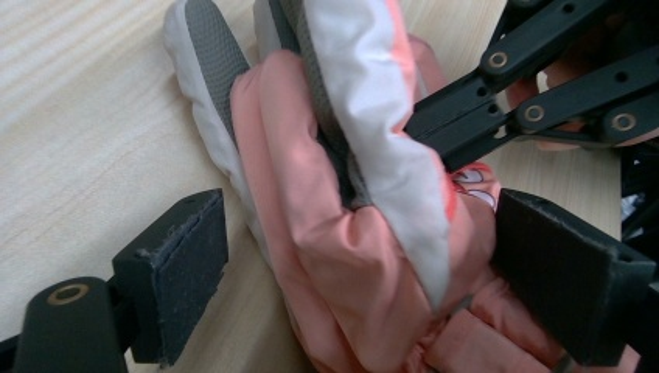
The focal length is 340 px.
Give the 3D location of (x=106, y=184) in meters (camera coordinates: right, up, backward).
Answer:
(-0.076, 0.001, -0.115)

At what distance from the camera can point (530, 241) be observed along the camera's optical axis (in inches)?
3.13

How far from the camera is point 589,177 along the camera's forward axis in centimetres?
23.4

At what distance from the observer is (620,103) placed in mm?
97

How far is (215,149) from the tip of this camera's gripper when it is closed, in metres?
0.056

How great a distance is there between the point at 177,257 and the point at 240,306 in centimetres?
5.7

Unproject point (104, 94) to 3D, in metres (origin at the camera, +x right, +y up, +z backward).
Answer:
(-0.084, 0.035, -0.125)

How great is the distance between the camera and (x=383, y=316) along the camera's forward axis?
0.297 feet

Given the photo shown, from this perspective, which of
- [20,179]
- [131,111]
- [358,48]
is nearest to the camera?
[358,48]

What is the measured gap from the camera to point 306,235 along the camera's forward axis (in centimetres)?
9.2

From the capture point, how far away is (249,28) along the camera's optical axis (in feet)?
0.534

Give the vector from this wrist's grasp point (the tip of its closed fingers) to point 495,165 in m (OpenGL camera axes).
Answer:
(0.088, 0.020, -0.085)

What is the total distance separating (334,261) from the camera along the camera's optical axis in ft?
0.293

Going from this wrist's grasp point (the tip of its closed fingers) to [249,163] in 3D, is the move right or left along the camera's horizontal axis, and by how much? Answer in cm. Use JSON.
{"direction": "left", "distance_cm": 3.6}

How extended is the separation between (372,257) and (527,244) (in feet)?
0.122

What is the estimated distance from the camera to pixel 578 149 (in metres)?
0.240

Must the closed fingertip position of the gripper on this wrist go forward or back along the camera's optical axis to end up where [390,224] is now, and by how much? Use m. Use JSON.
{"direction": "back", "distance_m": 0.026}

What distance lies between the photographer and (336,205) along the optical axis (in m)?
0.092

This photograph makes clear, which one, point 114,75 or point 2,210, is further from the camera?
point 114,75

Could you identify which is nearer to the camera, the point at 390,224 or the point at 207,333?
the point at 390,224

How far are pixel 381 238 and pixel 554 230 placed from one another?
0.038m

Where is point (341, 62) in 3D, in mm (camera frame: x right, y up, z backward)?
(3, 32, -86)

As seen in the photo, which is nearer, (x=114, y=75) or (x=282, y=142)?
(x=282, y=142)

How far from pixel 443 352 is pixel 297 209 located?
55mm

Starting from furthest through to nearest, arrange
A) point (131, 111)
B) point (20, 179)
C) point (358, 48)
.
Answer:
1. point (131, 111)
2. point (20, 179)
3. point (358, 48)

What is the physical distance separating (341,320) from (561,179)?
0.650 ft

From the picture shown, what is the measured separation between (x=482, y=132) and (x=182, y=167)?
0.349 ft
